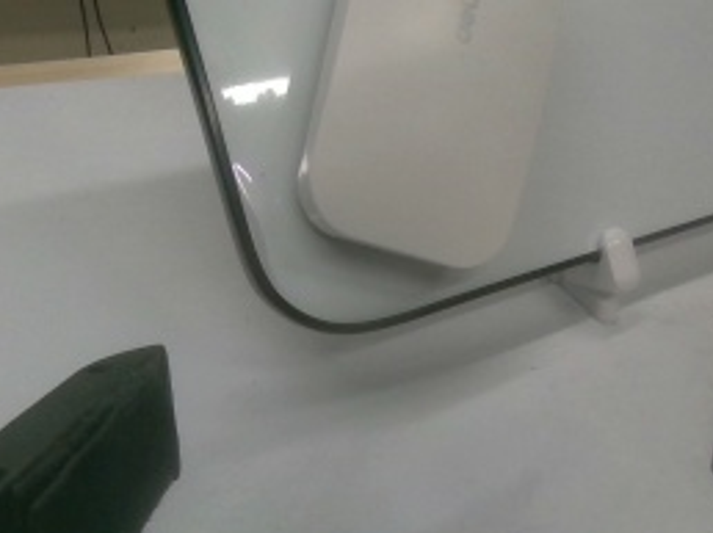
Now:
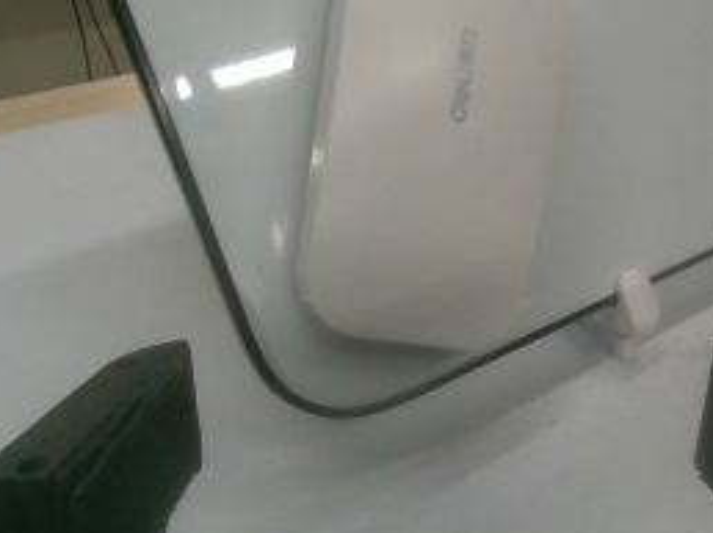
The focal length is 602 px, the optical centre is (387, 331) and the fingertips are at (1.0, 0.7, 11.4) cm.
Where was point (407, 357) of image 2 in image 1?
[400, 277]
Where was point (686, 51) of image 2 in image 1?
[674, 34]
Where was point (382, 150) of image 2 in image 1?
[390, 64]
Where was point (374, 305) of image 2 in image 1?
[373, 209]
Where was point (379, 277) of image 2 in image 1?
[380, 182]
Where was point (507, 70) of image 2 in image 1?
[510, 8]
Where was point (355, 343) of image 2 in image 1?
[351, 255]
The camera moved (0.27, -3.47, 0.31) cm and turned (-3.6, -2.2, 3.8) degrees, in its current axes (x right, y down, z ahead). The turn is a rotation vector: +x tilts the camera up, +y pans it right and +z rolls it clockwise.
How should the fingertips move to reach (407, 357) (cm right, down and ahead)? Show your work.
Same point in image 1: (400, 277)
Lens distortion: small
Without the rotation = (400, 277) rotated by (3.6, 2.2, -3.8) degrees = (418, 237)
Disparity in y = 237 - 357 = -120 px
Pixels from centre = 237 - 331 = -94 px
Depth = (focal length * move down - pixels from centre * move ahead) / disparity = (602 * (-3.47) - (-94) * 0.31) / (-120) = (-2088.94 - (-29.14)) / (-120) = -2059.8 / (-120) = 17.2 cm
Right of the camera = (x - centre x) * depth / focal length = (407 - 387) * 17.2 / 602 = 0.6 cm
Down from the camera = (y - centre y) * depth / focal length = (357 - 331) * 17.2 / 602 = 0.7 cm
Offset = (right, down, depth) - fingertips = (0.6, 0.7, 17.2) - (1.0, 0.7, 11.4) = (-0.4, 0.0, 5.8) cm
Would closing now pinch that exact spot? no
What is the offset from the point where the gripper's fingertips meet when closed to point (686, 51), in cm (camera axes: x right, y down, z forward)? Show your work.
Same point in image 1: (674, 34)
Lens distortion: small
Without the rotation = (674, 34) rotated by (3.6, 2.2, -3.8) degrees = (691, -41)
Disparity in y = -41 - 51 = -92 px
Pixels from centre = -41 - 331 = -372 px
Depth = (focal length * move down - pixels from centre * move ahead) / disparity = (602 * (-3.47) - (-372) * 0.31) / (-92) = (-2088.94 - (-115.32)) / (-92) = -1973.62 / (-92) = 21.5 cm
Right of the camera ≈ 10.8 cm
Down from the camera ≈ -10.2 cm
Offset = (right, down, depth) - fingertips = (10.8, -10.2, 21.5) - (1.0, 0.7, 11.4) = (9.8, -10.9, 10.1) cm
Would closing now pinch that exact spot? no
